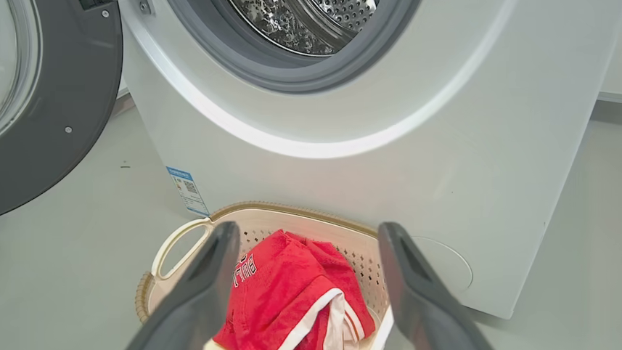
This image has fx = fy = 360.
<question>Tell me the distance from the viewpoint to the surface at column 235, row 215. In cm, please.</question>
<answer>51.3 centimeters</answer>
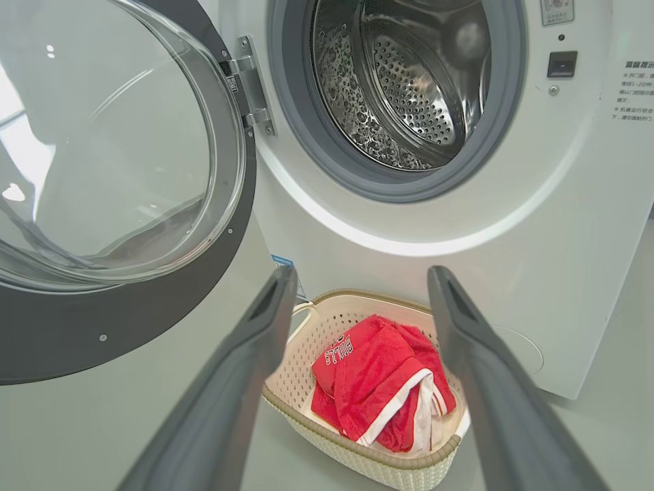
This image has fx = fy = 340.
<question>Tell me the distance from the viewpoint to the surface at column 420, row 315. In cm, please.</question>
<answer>49.9 centimeters</answer>
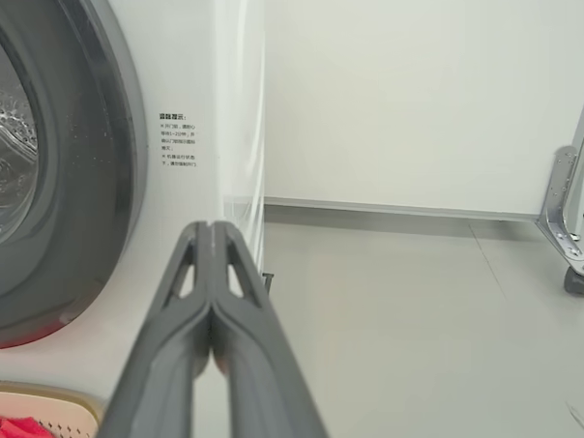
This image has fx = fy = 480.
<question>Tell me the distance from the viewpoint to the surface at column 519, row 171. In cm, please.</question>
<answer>105.5 centimeters</answer>
